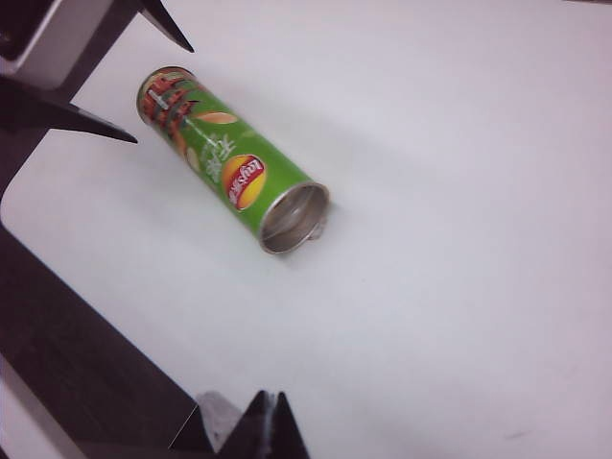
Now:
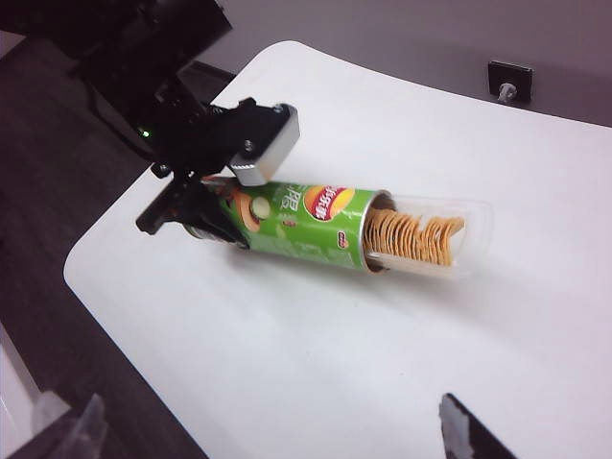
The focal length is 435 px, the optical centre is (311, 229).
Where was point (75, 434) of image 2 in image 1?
on the gripper
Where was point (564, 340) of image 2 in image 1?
[527, 228]
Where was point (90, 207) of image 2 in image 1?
hidden
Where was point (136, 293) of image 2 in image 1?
[81, 229]
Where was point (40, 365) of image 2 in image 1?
[10, 319]
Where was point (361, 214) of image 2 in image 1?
moved
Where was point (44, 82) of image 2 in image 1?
out of view
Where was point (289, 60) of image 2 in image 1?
out of view
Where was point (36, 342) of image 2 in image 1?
[2, 297]
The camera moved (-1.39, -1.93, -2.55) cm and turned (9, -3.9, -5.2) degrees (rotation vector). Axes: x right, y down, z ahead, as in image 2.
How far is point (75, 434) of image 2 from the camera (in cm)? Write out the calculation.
Match in image 1: it moves with the camera, so can't triangulate
Depth ≈ 8.0 cm
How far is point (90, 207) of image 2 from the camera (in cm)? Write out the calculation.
Match in image 1: hidden, so can't triangulate
Depth ≈ 175.8 cm
